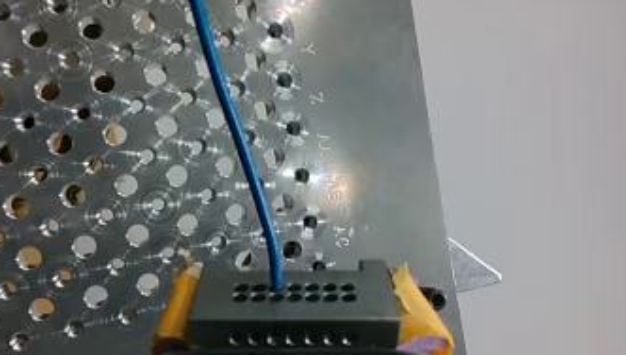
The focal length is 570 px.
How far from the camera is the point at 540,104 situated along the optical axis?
0.303 meters

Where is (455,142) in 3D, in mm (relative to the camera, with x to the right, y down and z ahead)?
(71, -17, 288)

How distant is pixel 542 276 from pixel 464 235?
0.054 meters

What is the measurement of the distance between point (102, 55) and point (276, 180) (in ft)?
0.271

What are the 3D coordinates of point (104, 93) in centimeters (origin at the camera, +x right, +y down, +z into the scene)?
(-8.0, -3.2, 21.7)

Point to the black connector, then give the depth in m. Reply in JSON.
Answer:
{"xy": [295, 312], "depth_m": 0.110}

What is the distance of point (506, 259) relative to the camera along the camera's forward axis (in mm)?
297

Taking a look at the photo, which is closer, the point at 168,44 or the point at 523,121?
the point at 168,44

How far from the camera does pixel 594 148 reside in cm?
31.4

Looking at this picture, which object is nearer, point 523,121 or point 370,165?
point 370,165

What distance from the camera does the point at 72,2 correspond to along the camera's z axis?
0.213 m

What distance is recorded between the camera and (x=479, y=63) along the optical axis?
29.1 cm

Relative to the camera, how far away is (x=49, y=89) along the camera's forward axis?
211mm

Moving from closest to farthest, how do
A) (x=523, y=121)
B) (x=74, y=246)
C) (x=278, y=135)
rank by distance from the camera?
1. (x=74, y=246)
2. (x=278, y=135)
3. (x=523, y=121)

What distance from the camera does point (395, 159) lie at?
0.251 m

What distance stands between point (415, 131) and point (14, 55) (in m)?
0.164

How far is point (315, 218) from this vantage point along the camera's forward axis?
24.2cm

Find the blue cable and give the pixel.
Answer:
[236, 127]
